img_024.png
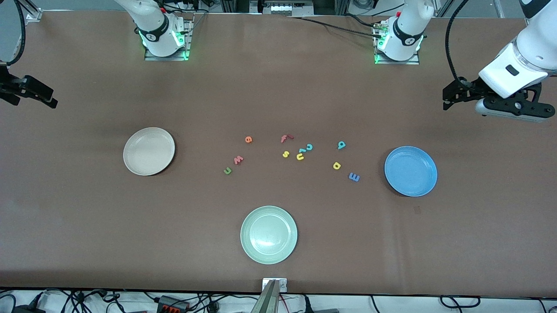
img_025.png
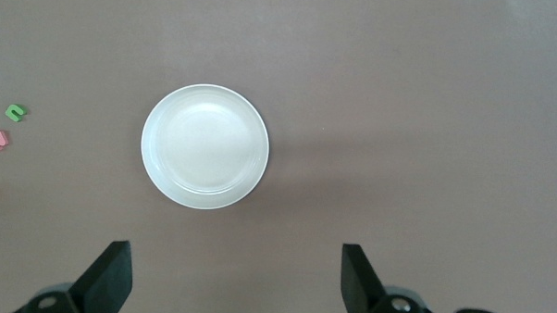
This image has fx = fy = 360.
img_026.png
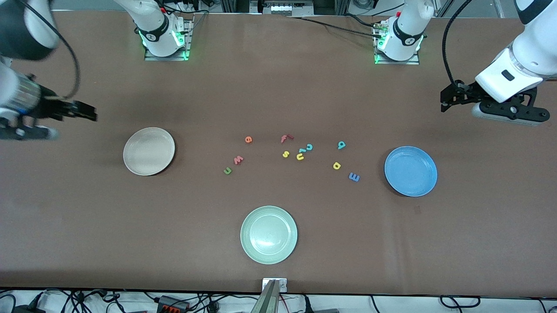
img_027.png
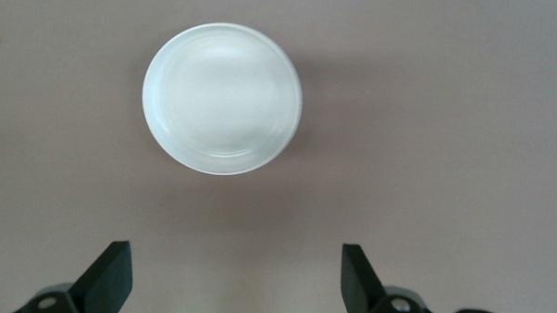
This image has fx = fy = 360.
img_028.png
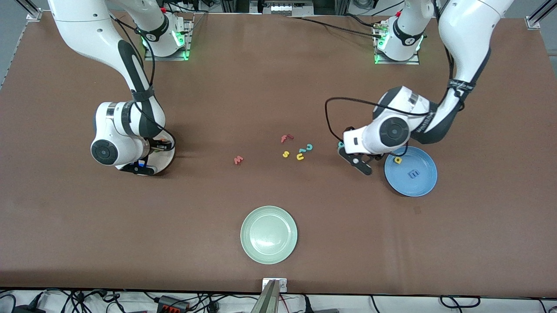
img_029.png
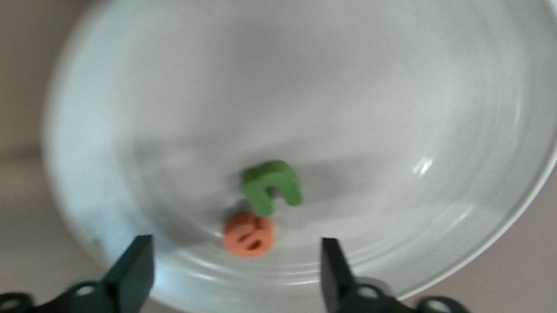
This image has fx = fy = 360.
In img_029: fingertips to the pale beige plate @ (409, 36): right by 67 mm / up by 95 mm / back by 15 mm
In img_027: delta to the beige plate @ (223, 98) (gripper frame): left by 39 mm / up by 53 mm / forward by 318 mm
